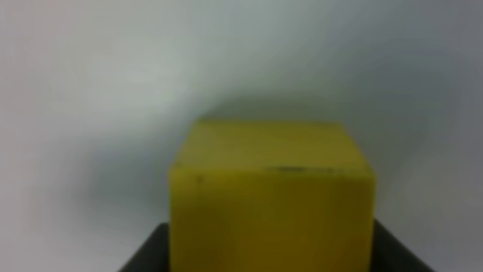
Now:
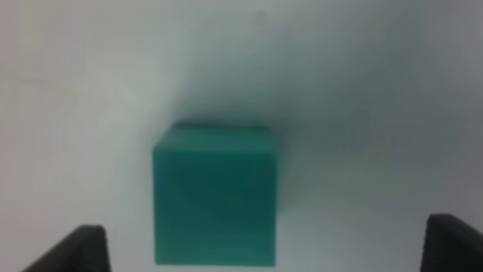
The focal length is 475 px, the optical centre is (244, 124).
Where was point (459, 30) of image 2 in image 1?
out of view
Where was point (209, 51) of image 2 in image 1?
out of view
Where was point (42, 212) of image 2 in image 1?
out of view
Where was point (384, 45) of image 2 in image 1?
out of view
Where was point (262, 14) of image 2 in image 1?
out of view
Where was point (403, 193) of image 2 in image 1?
out of view
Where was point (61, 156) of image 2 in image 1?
out of view
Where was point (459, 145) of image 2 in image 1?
out of view
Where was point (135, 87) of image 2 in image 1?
out of view
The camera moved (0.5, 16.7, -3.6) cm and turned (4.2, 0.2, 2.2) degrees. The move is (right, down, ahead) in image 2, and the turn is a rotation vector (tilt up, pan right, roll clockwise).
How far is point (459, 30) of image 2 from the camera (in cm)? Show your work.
In image 1: out of view, so can't triangulate
Depth ~ 17.9 cm
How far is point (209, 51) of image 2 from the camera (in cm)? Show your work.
In image 1: out of view, so can't triangulate
Depth ~ 18.0 cm
